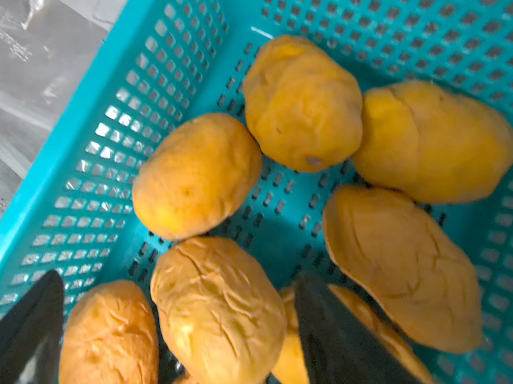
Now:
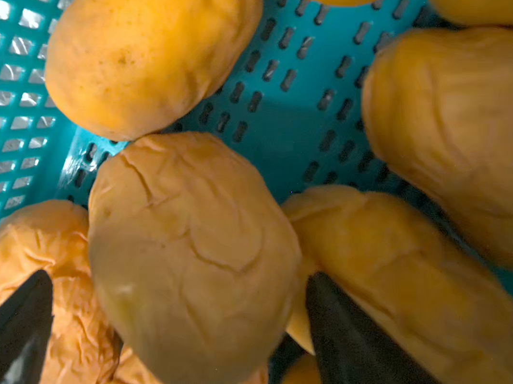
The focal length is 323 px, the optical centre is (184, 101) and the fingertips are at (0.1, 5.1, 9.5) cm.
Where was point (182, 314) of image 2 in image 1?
[222, 341]
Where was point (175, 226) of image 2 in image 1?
[216, 291]
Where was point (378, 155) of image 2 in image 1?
[333, 259]
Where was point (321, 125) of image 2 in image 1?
[301, 239]
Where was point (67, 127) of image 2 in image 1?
[130, 228]
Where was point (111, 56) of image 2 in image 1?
[181, 190]
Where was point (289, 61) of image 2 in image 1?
[279, 195]
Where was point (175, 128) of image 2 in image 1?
[208, 234]
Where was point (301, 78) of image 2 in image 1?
[287, 206]
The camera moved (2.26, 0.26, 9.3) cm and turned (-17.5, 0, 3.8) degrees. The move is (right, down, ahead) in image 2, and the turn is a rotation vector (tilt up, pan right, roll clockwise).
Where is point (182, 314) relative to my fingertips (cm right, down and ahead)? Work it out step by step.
In image 1: (222, 341)
Lens distortion: small, but non-square pixels can throw off triangulation
Estimated depth ~ 8.0 cm
Right of the camera ~ -0.1 cm
Down from the camera ~ 4.9 cm
From the fingertips = (right, down, depth) - fingertips = (-0.1, 4.9, 8.0) - (0.1, 5.1, 9.5) = (-0.2, -0.2, -1.5) cm
Between the fingers? yes
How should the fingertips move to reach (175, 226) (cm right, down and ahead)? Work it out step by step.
In image 1: (216, 291)
Lens distortion: small, but non-square pixels can throw off triangulation
Estimated depth ~ 8.9 cm
Right of the camera ~ -0.3 cm
Down from the camera ~ 3.2 cm
From the fingertips = (right, down, depth) - fingertips = (-0.3, 3.2, 8.9) - (0.1, 5.1, 9.5) = (-0.4, -1.9, -0.6) cm
Between the fingers? no
